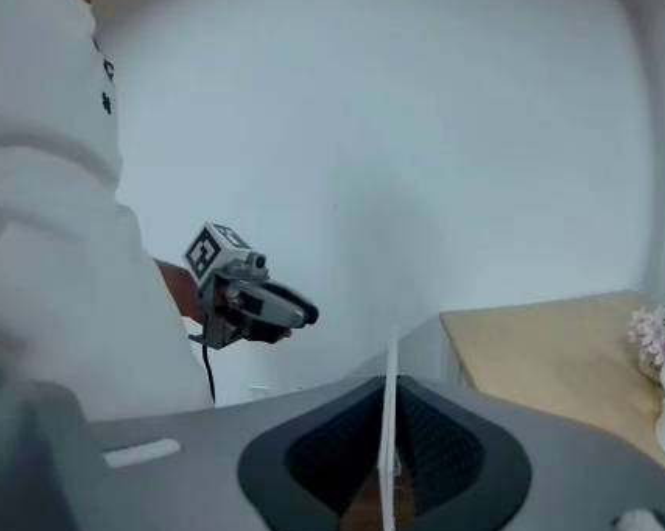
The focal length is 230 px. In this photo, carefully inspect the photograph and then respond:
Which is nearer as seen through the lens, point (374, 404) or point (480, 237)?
point (374, 404)

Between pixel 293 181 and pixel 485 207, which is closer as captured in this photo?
pixel 485 207

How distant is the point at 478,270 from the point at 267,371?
906 millimetres

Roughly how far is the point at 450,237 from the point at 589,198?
566 millimetres

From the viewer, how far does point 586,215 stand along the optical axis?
0.516 metres

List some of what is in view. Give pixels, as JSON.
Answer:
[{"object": "card", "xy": [390, 443]}]

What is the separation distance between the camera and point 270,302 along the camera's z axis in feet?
0.976

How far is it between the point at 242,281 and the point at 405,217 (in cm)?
53.1

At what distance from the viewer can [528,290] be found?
63.4cm

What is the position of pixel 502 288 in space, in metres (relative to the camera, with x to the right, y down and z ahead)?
(0.568, 0.083, 0.658)

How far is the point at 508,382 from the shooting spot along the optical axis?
38.1cm

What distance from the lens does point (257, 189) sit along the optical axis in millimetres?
793

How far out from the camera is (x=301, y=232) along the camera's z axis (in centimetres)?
78.3

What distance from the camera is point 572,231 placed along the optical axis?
54.5 cm

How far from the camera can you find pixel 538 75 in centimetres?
46.2

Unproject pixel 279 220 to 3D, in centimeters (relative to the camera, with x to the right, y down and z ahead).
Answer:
(-17.9, -14.9, 79.4)

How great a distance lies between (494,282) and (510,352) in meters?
0.280
